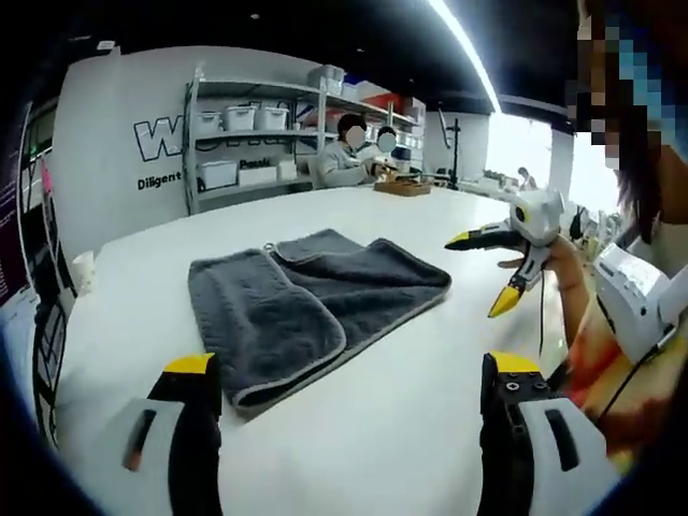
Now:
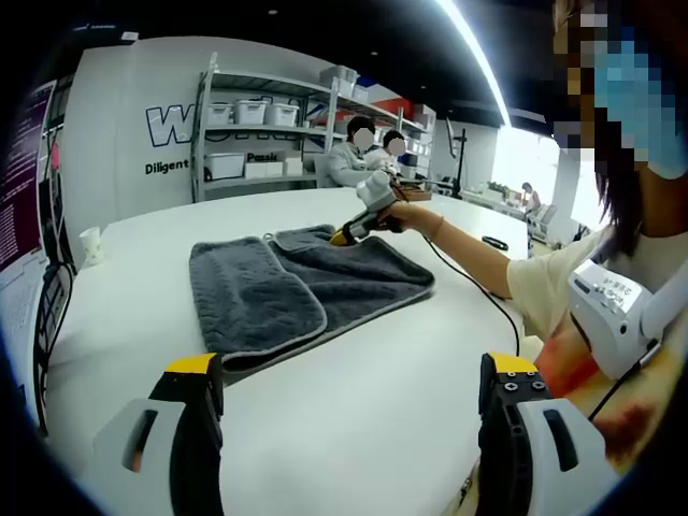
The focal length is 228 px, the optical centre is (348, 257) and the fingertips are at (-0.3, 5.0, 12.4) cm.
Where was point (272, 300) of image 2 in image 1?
[283, 320]
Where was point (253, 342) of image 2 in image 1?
[268, 372]
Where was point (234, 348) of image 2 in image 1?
[249, 381]
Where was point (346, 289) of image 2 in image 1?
[360, 300]
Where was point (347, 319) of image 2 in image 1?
[367, 333]
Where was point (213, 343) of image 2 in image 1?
[225, 378]
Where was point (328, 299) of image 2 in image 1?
[343, 312]
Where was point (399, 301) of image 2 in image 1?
[417, 307]
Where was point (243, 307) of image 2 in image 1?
[253, 332]
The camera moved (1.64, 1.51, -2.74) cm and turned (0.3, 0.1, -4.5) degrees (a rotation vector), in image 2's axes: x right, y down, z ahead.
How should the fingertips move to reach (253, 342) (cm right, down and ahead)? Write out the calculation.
In image 1: (268, 372)
Lens distortion: too large to triangulate
Estimated depth ~ 22.5 cm
Right of the camera ~ -10.6 cm
Down from the camera ~ 9.5 cm
Offset = (right, down, depth) - fingertips = (-10.6, 9.5, 22.5) - (-0.3, 5.0, 12.4) = (-10.3, 4.5, 10.1) cm
Is that point where the fingertips would close? no
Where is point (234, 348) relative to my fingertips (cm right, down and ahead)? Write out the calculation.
In image 1: (249, 381)
Lens distortion: too large to triangulate
Estimated depth ~ 20.3 cm
Right of the camera ~ -11.9 cm
Down from the camera ~ 9.6 cm
Offset = (right, down, depth) - fingertips = (-11.9, 9.6, 20.3) - (-0.3, 5.0, 12.4) = (-11.6, 4.6, 7.9) cm
Is that point where the fingertips would close? no
